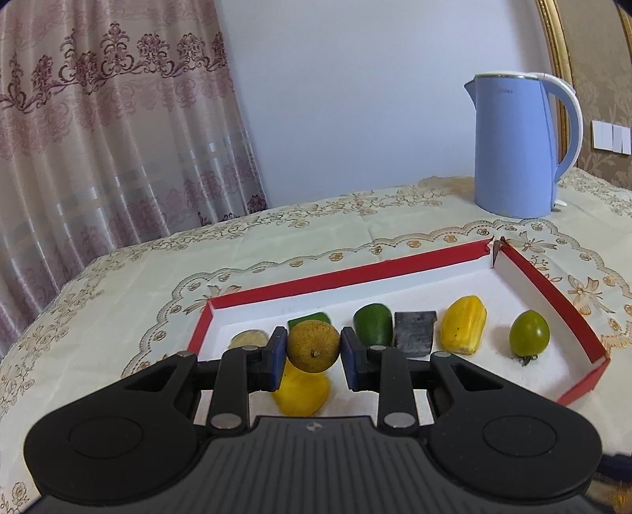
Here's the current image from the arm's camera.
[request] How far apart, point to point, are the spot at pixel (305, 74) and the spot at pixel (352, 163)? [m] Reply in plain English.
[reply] The estimated distance from the spot at pixel (352, 163) to the spot at pixel (305, 74) is 0.431 m.
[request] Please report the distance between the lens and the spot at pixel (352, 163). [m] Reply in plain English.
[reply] Measured from the camera, the spot at pixel (352, 163) is 1.186 m away.
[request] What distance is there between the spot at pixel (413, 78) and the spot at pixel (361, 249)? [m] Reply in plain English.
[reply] The distance from the spot at pixel (413, 78) to the spot at pixel (361, 249) is 0.942 m.
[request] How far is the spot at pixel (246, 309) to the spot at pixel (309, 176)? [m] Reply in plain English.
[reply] distance from the spot at pixel (246, 309) to the spot at pixel (309, 176) is roughly 1.060 m
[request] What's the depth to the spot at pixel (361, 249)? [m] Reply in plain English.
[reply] The range from the camera to the spot at pixel (361, 249) is 0.394 m.
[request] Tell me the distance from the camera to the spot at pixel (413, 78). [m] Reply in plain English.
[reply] The distance between the lens and the spot at pixel (413, 78) is 0.941 m.
